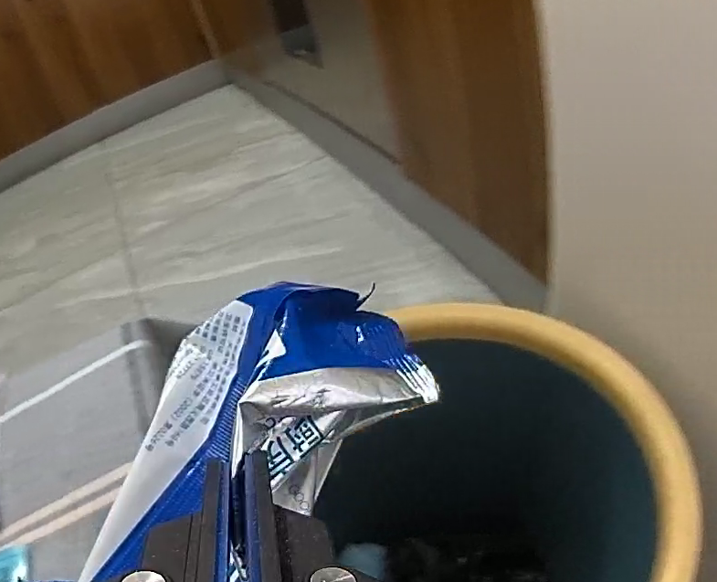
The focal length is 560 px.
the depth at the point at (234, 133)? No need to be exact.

Looks like 133 centimeters.

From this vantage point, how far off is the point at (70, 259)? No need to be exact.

Approximately 104 centimeters.

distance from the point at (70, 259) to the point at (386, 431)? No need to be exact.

About 91 centimeters, straight-line.

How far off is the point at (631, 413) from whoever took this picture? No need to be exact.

Looks like 26 centimeters.

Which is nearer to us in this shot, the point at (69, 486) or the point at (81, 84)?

That's the point at (69, 486).

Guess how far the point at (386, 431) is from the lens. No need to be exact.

Estimated at 37 centimeters.

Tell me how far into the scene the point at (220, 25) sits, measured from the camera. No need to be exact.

The point at (220, 25) sits about 138 centimeters away.

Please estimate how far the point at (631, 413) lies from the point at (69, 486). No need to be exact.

They're about 35 centimeters apart.

